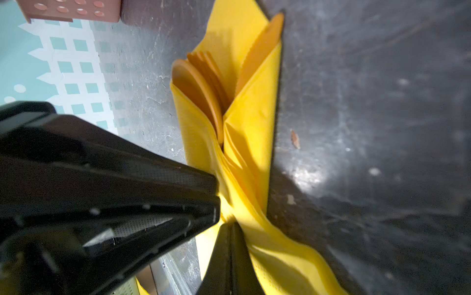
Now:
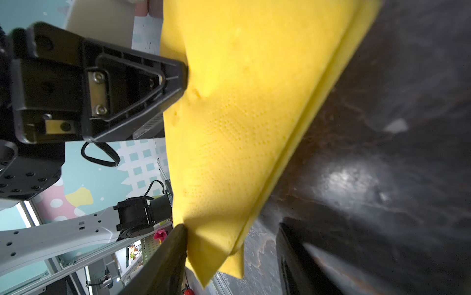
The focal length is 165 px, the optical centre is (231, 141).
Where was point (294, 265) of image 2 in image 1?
on the gripper
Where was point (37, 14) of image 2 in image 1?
out of view
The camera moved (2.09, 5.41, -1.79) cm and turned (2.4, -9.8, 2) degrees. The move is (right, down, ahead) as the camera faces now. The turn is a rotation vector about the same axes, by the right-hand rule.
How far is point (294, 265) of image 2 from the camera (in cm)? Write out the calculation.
Match in image 1: it moves with the camera, so can't triangulate
Depth by eye ≈ 6.8 cm
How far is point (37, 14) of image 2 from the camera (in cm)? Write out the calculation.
Match in image 1: out of view, so can't triangulate
Depth by eye ≈ 49.7 cm
